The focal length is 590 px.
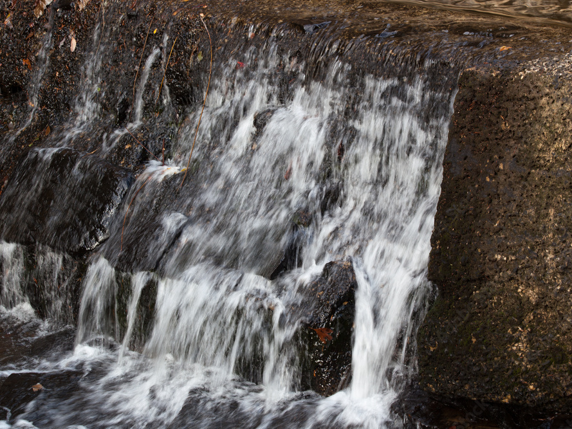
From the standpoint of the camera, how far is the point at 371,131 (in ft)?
12.1

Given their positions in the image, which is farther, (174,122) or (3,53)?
(3,53)

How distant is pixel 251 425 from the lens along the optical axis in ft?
10.5

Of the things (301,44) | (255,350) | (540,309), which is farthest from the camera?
(301,44)

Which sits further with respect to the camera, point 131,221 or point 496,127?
point 131,221

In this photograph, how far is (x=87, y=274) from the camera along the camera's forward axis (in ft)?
14.4

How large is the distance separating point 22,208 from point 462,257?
12.3 ft

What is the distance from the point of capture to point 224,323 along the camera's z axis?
11.7 ft

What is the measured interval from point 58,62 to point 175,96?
1530 millimetres

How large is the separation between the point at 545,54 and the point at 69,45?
14.1ft

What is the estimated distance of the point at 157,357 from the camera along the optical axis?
386cm

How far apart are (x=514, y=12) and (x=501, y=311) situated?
2942 mm

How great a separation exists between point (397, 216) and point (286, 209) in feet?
2.41

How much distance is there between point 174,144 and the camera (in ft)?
15.5

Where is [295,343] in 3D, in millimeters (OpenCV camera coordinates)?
(54, 719, 3281)

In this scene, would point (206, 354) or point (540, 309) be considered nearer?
point (540, 309)

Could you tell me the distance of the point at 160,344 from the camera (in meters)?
3.86

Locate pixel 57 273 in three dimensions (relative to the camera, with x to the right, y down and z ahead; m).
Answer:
(-1.78, 0.46, 4.59)

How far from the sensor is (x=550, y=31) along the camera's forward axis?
3.37m

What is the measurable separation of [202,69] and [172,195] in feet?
3.38

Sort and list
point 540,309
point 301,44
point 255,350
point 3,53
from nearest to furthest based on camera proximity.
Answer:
point 540,309
point 255,350
point 301,44
point 3,53

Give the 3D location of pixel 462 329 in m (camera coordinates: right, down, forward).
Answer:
(0.84, 0.55, 2.79)

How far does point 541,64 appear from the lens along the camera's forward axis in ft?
8.61
